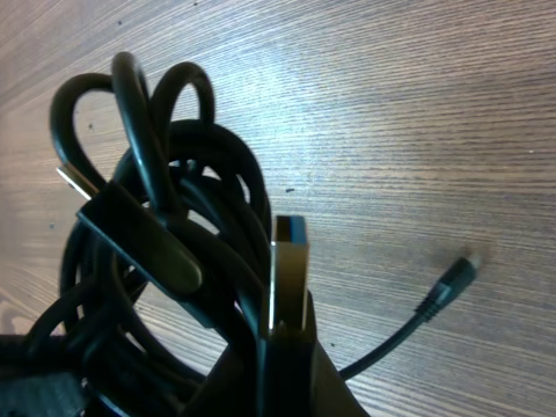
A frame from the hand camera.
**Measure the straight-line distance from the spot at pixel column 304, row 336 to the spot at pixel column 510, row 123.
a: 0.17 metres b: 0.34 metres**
a

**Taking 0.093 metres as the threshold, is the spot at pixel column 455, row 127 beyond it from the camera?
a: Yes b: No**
a

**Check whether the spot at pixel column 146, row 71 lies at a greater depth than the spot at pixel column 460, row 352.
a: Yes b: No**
a

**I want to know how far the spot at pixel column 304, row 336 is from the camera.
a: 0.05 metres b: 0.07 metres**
b

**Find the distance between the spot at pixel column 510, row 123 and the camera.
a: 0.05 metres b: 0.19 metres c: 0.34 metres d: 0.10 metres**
b

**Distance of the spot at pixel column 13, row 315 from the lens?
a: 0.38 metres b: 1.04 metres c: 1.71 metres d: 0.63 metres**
d

